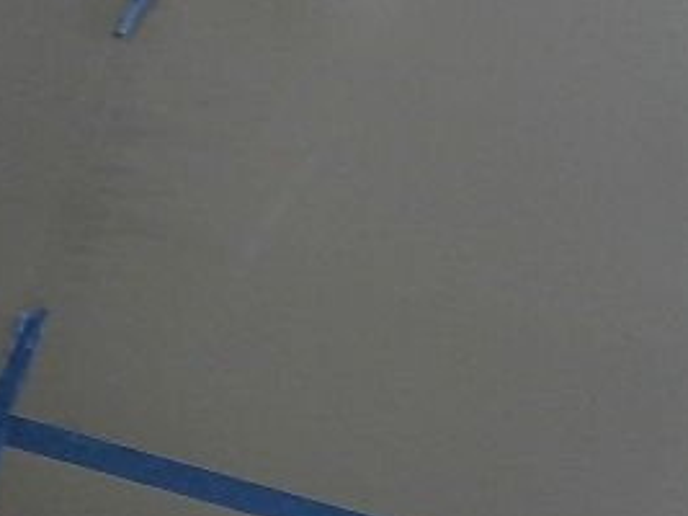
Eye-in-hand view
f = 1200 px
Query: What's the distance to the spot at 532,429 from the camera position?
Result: about 41.5cm
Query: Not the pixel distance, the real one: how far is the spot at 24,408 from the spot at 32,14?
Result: about 14.3cm
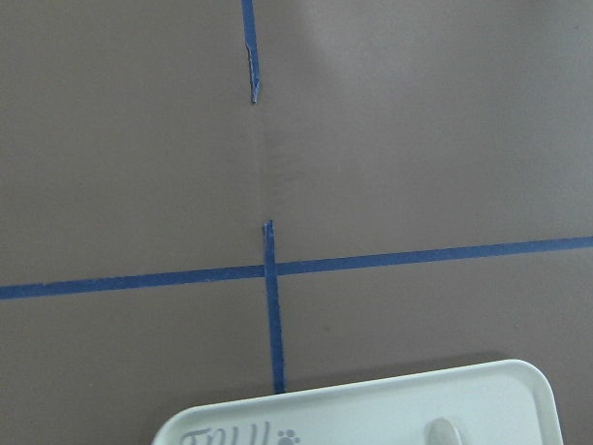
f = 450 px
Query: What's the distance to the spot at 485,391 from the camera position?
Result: about 36.0cm
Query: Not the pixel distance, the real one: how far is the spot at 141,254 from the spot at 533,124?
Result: about 37.2cm
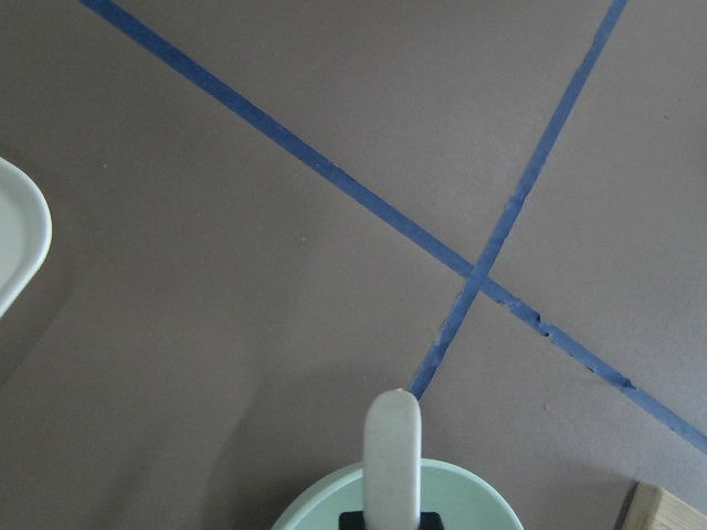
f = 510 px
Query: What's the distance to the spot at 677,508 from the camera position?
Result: about 31.3cm
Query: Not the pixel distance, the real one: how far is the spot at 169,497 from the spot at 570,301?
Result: about 25.1cm
